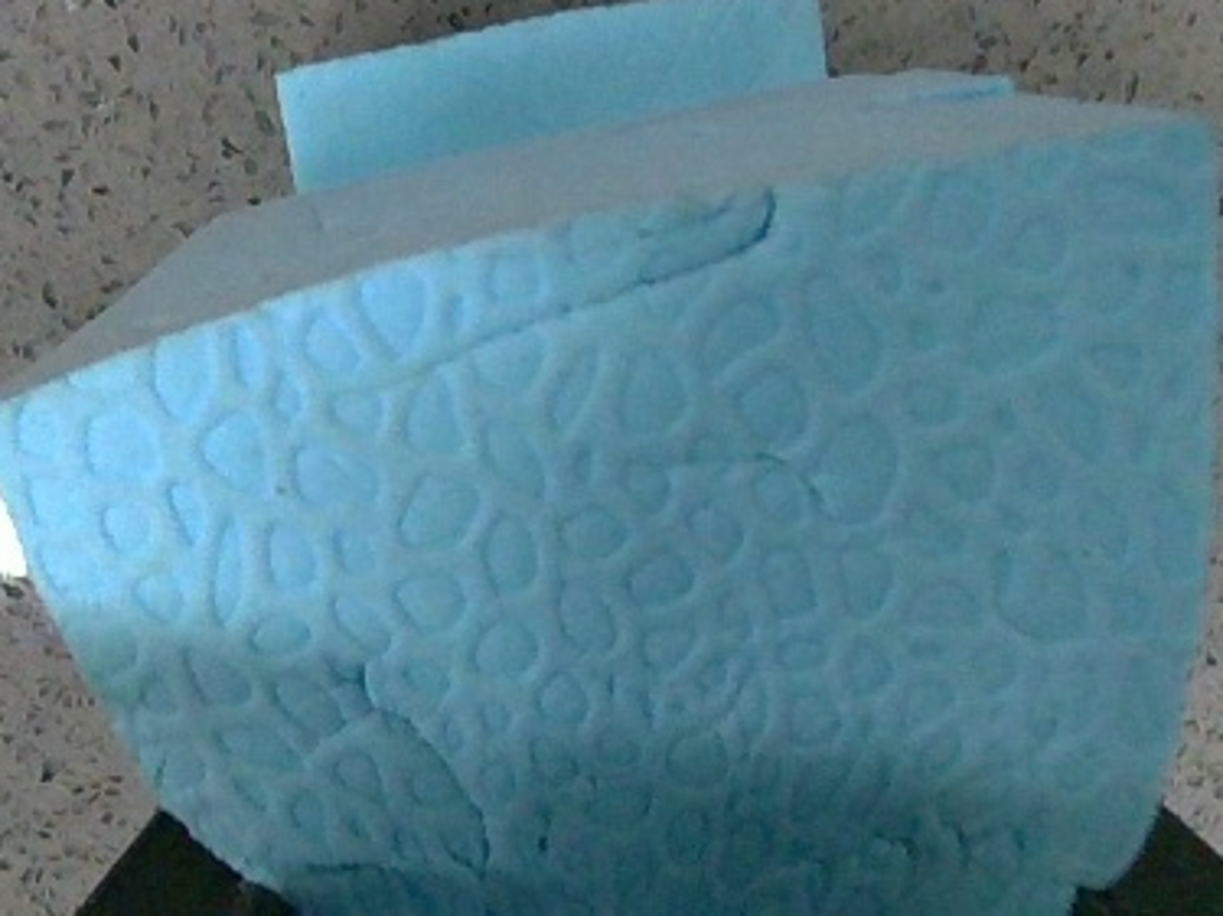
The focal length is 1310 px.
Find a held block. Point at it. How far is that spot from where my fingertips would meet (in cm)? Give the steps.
Where the fingertips would meet: at (636, 653), depth ≈ 10.2 cm
Held block: at (702, 591), depth ≈ 6.5 cm
Ahead = object depth − fingertip depth = 6.5 − 10.2 = -3.7 cm
Right of the fingertips ≈ 0.0 cm
Down from the fingertips ≈ -1.0 cm
Straight-line distance = √(ahead² + right² + down²) = √((-3.7)² + 0.0² + (-1.0)²) = 3.8 cm
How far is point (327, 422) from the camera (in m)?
0.064
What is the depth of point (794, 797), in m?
0.068
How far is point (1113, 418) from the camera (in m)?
0.064
